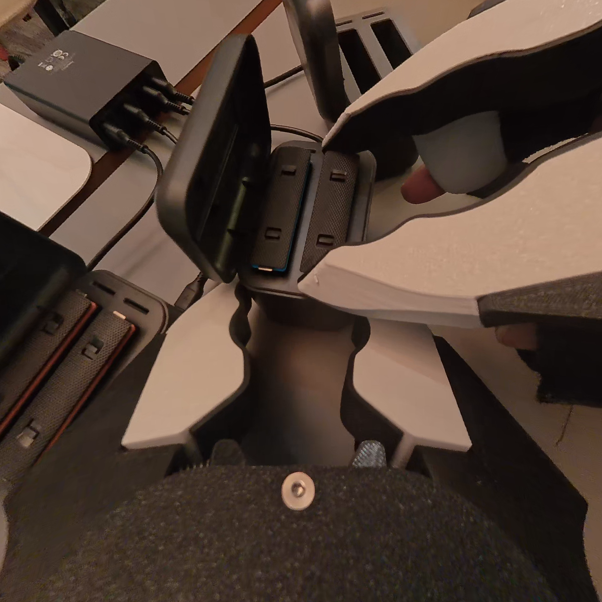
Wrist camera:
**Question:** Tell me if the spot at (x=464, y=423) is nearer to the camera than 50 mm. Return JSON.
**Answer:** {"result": false}

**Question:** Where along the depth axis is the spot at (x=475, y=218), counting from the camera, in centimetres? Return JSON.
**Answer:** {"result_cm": 6.0}

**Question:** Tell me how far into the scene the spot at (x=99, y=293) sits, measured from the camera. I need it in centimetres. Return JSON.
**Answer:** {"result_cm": 11.1}

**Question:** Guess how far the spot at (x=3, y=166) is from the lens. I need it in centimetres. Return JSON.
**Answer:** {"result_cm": 20.9}

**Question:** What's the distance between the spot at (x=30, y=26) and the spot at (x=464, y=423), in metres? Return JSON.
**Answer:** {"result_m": 2.853}

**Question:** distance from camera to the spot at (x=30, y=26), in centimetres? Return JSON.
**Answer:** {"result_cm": 166.7}

